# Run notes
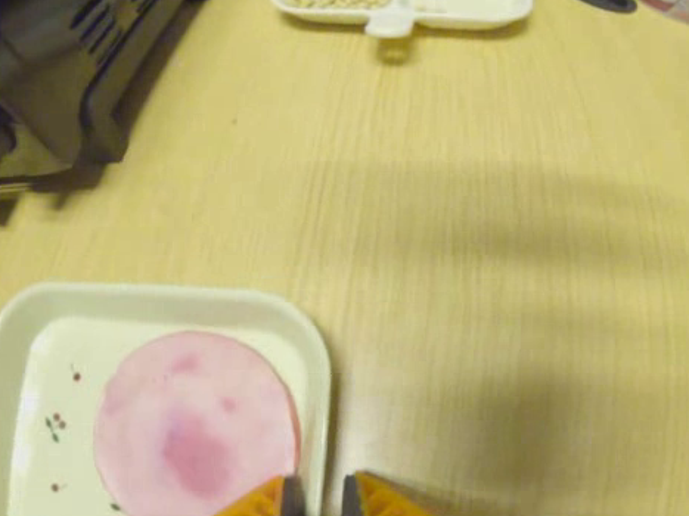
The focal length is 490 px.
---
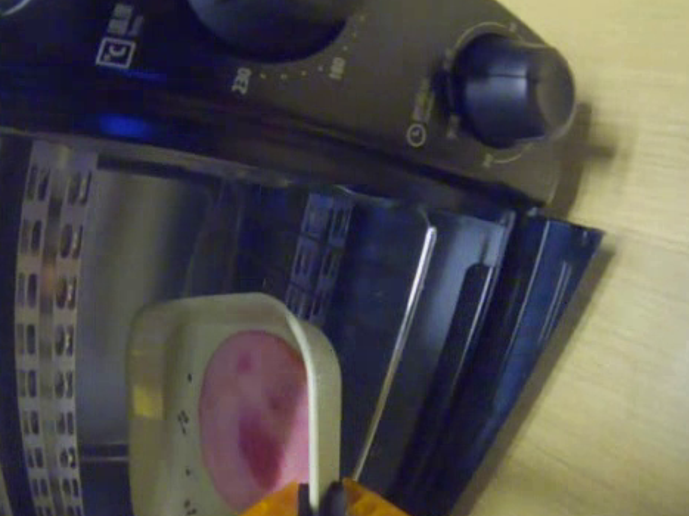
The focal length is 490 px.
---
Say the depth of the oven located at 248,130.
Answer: 88 millimetres
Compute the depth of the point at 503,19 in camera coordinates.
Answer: 117 millimetres
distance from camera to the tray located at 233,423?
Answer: 174 millimetres
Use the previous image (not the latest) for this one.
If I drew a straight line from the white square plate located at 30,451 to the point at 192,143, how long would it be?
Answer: 177 millimetres
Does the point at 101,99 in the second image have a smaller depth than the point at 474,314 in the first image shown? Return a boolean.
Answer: true
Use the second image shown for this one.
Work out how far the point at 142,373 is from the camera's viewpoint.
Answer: 207 millimetres
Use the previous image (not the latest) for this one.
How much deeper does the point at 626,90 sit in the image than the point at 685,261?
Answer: 47 millimetres
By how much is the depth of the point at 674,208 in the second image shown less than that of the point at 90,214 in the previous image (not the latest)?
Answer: 71 millimetres
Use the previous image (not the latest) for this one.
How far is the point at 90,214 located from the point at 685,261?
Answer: 271 millimetres
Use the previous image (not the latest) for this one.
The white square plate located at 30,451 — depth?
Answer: 145 millimetres
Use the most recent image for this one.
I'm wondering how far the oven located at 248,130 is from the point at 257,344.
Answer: 107 millimetres
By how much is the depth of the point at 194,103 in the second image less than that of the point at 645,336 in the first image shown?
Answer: 67 millimetres
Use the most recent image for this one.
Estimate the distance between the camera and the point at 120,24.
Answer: 67 millimetres
